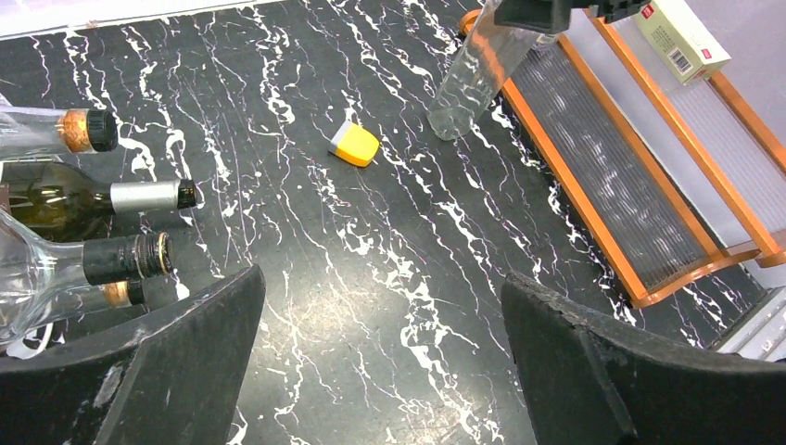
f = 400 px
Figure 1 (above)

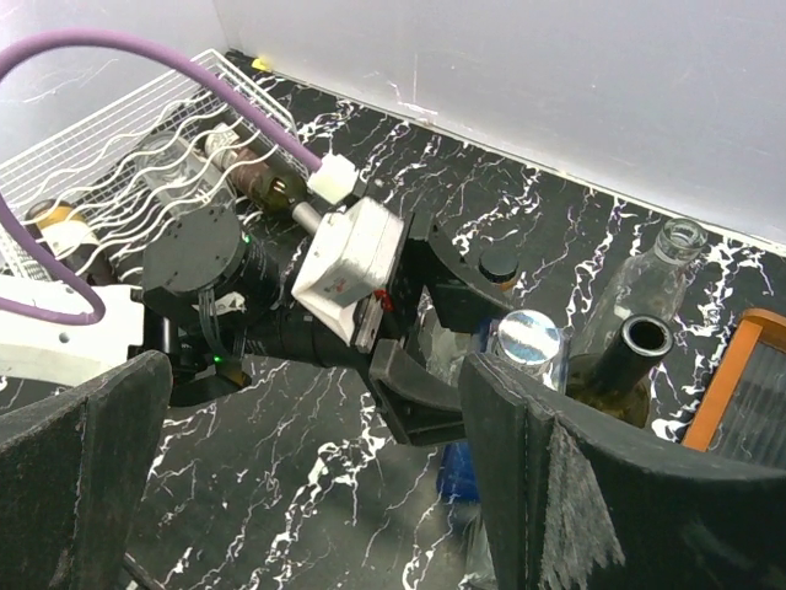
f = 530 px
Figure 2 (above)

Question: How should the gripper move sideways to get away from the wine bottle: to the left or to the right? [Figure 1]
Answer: right

